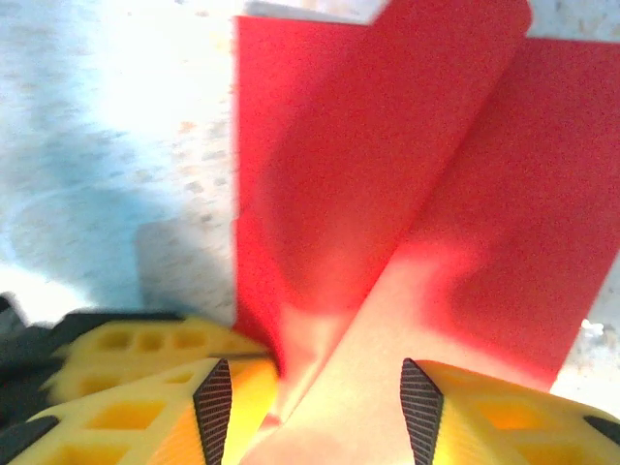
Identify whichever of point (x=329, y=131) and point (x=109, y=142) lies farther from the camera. Point (x=109, y=142).
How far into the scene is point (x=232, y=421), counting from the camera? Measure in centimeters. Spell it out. Eleven centimetres.
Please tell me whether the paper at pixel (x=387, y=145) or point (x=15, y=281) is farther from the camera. Point (x=15, y=281).
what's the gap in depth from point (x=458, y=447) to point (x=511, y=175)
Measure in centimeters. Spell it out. Two centimetres.
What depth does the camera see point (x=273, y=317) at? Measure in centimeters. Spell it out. Twelve centimetres.
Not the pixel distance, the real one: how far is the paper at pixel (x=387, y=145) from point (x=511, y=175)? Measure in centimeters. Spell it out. Three centimetres.
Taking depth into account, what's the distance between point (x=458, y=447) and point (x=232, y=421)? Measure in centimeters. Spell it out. Seven centimetres.
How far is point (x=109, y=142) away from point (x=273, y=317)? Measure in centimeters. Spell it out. Eight centimetres.
